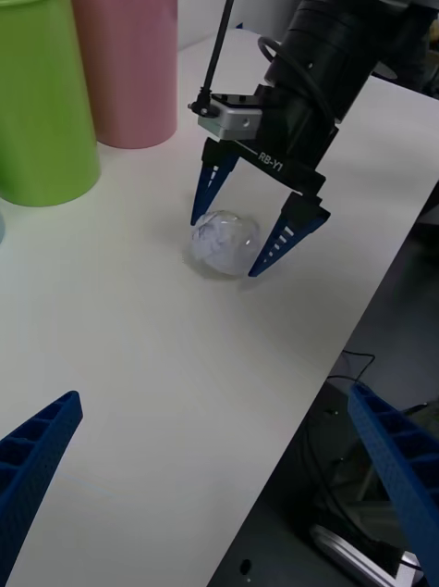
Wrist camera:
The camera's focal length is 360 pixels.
Given the surface at (x=74, y=442) and the green bin at (x=41, y=99), the farther one from the lens is the green bin at (x=41, y=99).
Measured from the camera, the surface at (x=356, y=211) is 20.9 inches away.
Along the camera's viewing axis, the surface at (x=221, y=117) is 11.1 inches out.
The surface at (x=157, y=218) lies at roughly 19.1 inches from the camera.
Seen from the camera, the surface at (x=128, y=184) lies at a depth of 20.5 inches.
